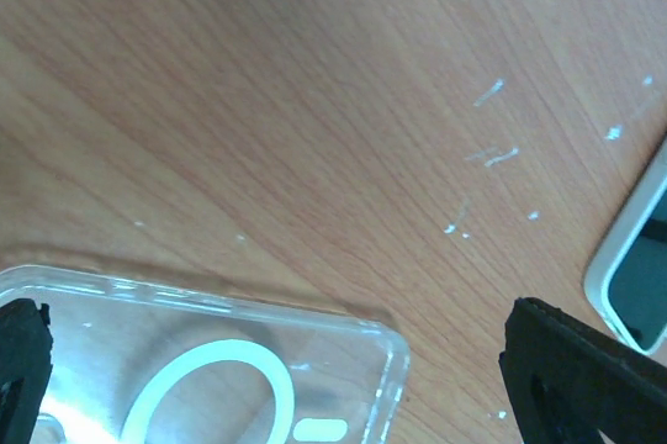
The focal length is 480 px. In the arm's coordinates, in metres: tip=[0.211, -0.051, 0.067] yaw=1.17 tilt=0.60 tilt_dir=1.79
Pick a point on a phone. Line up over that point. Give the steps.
Phone: pixel (626, 270)
Going straight down, the gripper lands at: (179, 249)
Error right in the image ≈ 0.230 m
Error up in the image ≈ -0.044 m
Image right, in the arm's axes = (cos(yaw), sin(yaw)) = (cos(1.17), sin(1.17)) = (0.390, 0.921)
Image up, in the arm's axes = (-sin(yaw), cos(yaw)) = (-0.921, 0.390)
Move = error right × image right + error up × image up = 0.230 × (0.390, 0.921) + (-0.044) × (-0.921, 0.390) = (0.130, 0.195) m
New position = tip + move = (0.211, -0.051) + (0.130, 0.195) = (0.341, 0.144) m
Distance to move = √(0.130² + 0.195²) = 0.234 m
Lined up to begin with (within 0.02 m)? 0.234 ≥ 0.02, so no
